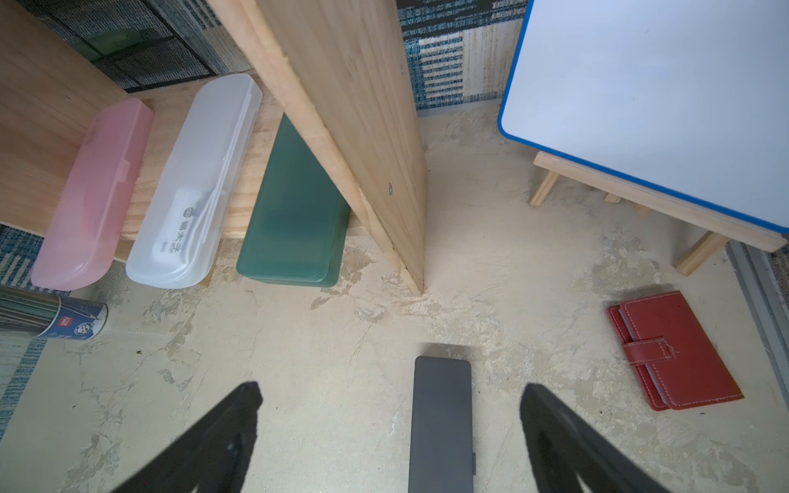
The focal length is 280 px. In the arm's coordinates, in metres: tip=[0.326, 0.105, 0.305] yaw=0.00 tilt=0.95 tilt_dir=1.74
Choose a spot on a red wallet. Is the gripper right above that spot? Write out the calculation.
Red wallet: at (686, 378)
Spot straight below the gripper: (441, 398)
Gap right in the picture ≈ 0.251 m
Gap up in the picture ≈ 0.020 m
Picture right, in the arm's axes = (cos(yaw), sin(yaw)) = (cos(0.00), sin(0.00)) = (1.000, 0.000)
Picture up, in the arm's axes = (-sin(yaw), cos(yaw)) = (0.000, 1.000)
Move = gap right * picture right + gap up * picture up = 0.251 * (1.000, 0.000) + 0.020 * (0.000, 1.000) = (0.251, 0.020) m
New position = tip + move = (0.326, 0.105) + (0.251, 0.020) = (0.577, 0.125) m
Length of the move = sqrt(0.251^2 + 0.020^2) = 0.252 m
Lined up (within 0.02 m)? 0.252 >= 0.02, so no
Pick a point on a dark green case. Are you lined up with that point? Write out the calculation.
Dark green case: at (294, 242)
Spot straight below the gripper: (441, 398)
Gap right in the picture ≈ -0.086 m
Gap up in the picture ≈ 0.094 m
Picture right, in the arm's axes = (cos(yaw), sin(yaw)) = (cos(0.00), sin(0.00)) = (1.000, 0.000)
Picture up, in the arm's axes = (-sin(yaw), cos(yaw)) = (0.000, 1.000)
Move = gap right * picture right + gap up * picture up = -0.086 * (1.000, 0.000) + 0.094 * (0.000, 1.000) = (-0.086, 0.094) m
New position = tip + move = (0.326, 0.105) + (-0.086, 0.094) = (0.240, 0.199) m
Length of the move = sqrt((-0.086)^2 + 0.094^2) = 0.127 m
Lined up (within 0.02 m)? 0.127 >= 0.02, so no
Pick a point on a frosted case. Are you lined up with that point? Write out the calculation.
Frosted case: at (174, 250)
Spot straight below the gripper: (441, 398)
Gap right in the picture ≈ -0.198 m
Gap up in the picture ≈ 0.099 m
Picture right, in the arm's axes = (cos(yaw), sin(yaw)) = (cos(0.00), sin(0.00)) = (1.000, 0.000)
Picture up, in the arm's axes = (-sin(yaw), cos(yaw)) = (0.000, 1.000)
Move = gap right * picture right + gap up * picture up = -0.198 * (1.000, 0.000) + 0.099 * (0.000, 1.000) = (-0.198, 0.099) m
New position = tip + move = (0.326, 0.105) + (-0.198, 0.099) = (0.128, 0.204) m
Length of the move = sqrt((-0.198)^2 + 0.099^2) = 0.221 m
Lined up (within 0.02 m)? 0.221 >= 0.02, so no
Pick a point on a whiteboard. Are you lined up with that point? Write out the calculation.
Whiteboard: at (647, 89)
Spot straight below the gripper: (441, 398)
Gap right in the picture ≈ 0.218 m
Gap up in the picture ≈ 0.242 m
Picture right, in the arm's axes = (cos(yaw), sin(yaw)) = (cos(0.00), sin(0.00)) = (1.000, 0.000)
Picture up, in the arm's axes = (-sin(yaw), cos(yaw)) = (0.000, 1.000)
Move = gap right * picture right + gap up * picture up = 0.218 * (1.000, 0.000) + 0.242 * (0.000, 1.000) = (0.218, 0.242) m
New position = tip + move = (0.326, 0.105) + (0.218, 0.242) = (0.544, 0.347) m
Length of the move = sqrt(0.218^2 + 0.242^2) = 0.326 m
Lined up (within 0.02 m)? 0.326 >= 0.02, so no
